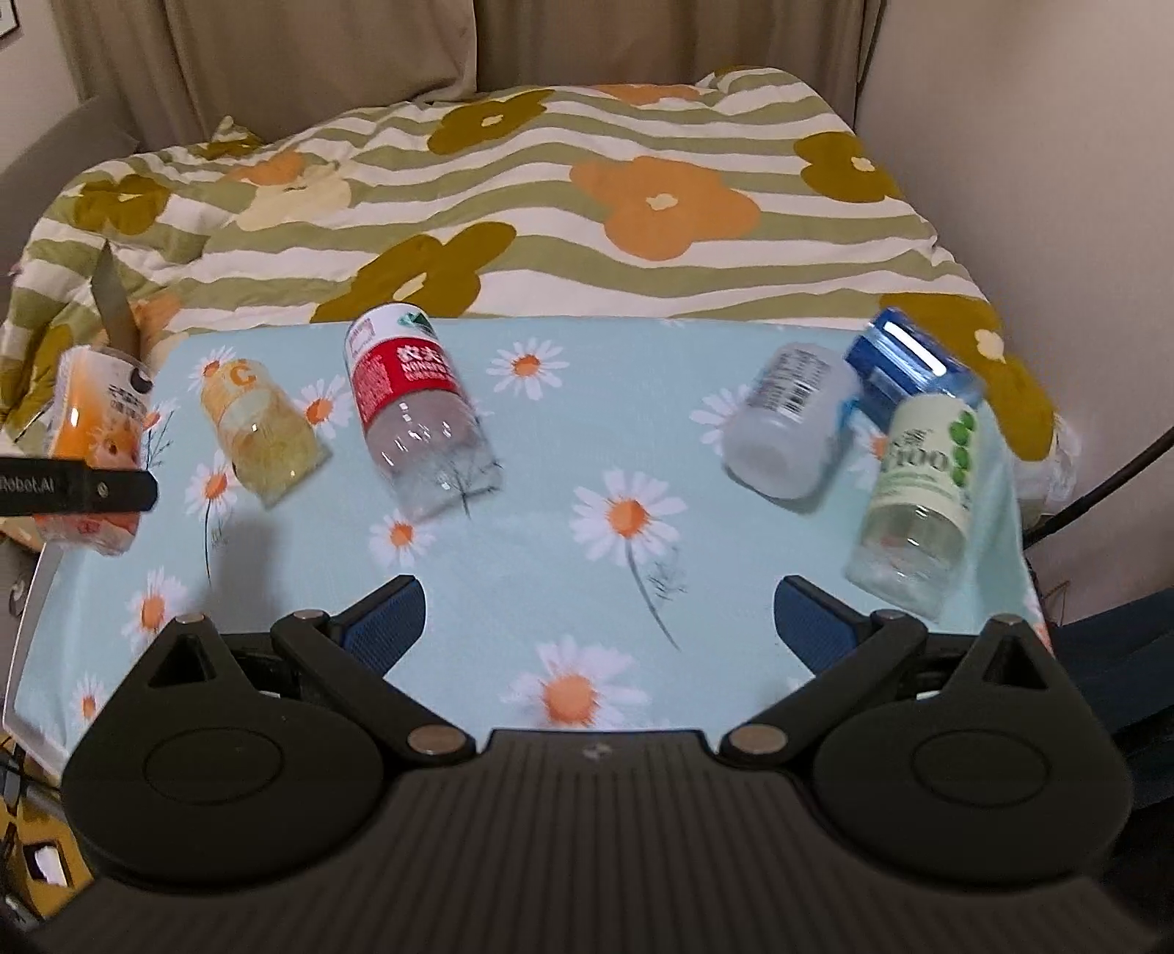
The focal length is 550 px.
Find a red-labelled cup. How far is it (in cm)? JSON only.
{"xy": [414, 412], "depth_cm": 27.0}
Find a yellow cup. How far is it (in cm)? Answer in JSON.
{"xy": [260, 430], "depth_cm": 27.4}
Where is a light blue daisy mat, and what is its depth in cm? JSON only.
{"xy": [549, 514], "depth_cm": 29.7}
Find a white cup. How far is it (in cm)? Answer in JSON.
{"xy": [793, 423], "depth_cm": 25.7}
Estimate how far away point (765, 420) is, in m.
0.26
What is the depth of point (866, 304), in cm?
51.0
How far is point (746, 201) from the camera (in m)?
0.76
